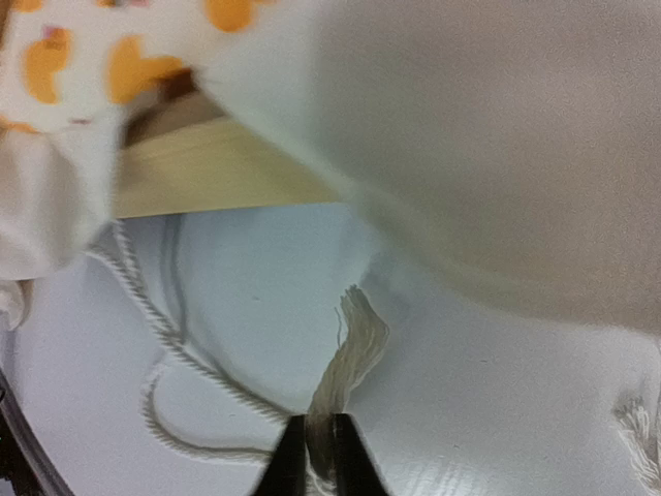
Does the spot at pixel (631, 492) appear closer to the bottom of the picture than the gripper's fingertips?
Yes.
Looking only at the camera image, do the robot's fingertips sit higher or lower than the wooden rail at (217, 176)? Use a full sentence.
The robot's fingertips are lower in the camera image.
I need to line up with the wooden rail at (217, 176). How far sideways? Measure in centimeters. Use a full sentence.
The TCP must translate sideways to align with the wooden rail at (217, 176), by 2.5cm to the left.
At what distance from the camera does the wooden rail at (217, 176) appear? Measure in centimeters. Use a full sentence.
Along the camera's viewing axis, the wooden rail at (217, 176) is 8.4cm out.
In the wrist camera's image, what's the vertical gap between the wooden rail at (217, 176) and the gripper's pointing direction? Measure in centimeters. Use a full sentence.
According to the wrist camera, the wooden rail at (217, 176) sits relative to the claw's center line at 6.7cm up.
